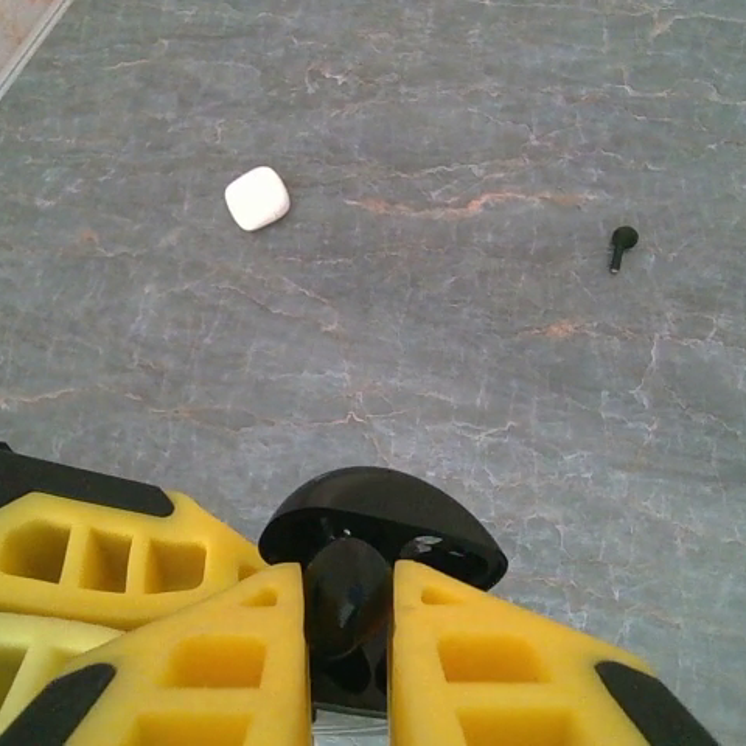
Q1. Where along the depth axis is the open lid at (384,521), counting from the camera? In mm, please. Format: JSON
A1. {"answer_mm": 108}

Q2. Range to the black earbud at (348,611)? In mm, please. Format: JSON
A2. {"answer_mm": 82}

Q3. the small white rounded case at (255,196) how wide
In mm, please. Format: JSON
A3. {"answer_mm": 47}

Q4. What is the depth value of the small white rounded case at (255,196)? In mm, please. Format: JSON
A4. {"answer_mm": 459}

